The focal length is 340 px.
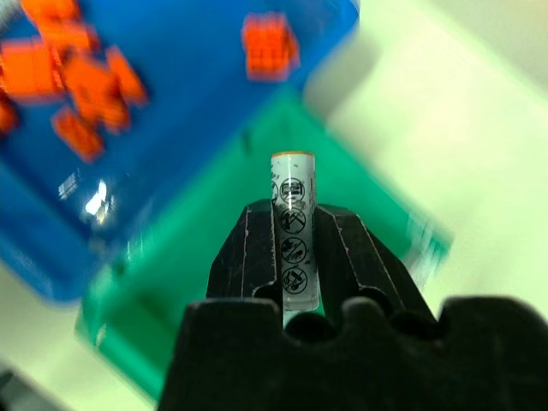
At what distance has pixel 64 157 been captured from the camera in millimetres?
217

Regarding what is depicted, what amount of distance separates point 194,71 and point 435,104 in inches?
7.08

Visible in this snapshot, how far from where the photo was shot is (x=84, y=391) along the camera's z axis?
0.667ft

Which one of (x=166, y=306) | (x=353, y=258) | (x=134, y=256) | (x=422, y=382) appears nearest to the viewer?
(x=422, y=382)

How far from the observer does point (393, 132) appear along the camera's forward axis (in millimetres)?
248

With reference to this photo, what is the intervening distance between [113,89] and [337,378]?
22.6cm

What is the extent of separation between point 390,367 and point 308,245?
2.07 inches

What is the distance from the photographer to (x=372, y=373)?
0.048 m

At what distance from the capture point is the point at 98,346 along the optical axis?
171 millimetres

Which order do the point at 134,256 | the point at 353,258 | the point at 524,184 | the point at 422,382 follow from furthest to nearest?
the point at 524,184 > the point at 134,256 > the point at 353,258 > the point at 422,382

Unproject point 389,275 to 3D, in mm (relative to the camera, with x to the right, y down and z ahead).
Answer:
(24, 14, 67)

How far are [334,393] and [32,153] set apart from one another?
0.790ft

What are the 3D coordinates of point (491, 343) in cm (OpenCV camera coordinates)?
(3.5, 2.2, 5.3)

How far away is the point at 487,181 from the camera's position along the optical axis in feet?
0.822

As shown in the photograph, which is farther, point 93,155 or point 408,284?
point 93,155

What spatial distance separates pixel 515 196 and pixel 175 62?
0.268 metres

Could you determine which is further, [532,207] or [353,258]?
[532,207]

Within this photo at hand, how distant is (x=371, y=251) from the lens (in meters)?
0.072

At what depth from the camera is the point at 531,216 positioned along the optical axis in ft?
0.822

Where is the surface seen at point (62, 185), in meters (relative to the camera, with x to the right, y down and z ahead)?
(-0.133, -0.013, 0.215)

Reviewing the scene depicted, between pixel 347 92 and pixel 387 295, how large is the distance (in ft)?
0.687

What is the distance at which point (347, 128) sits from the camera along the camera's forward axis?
0.793 feet
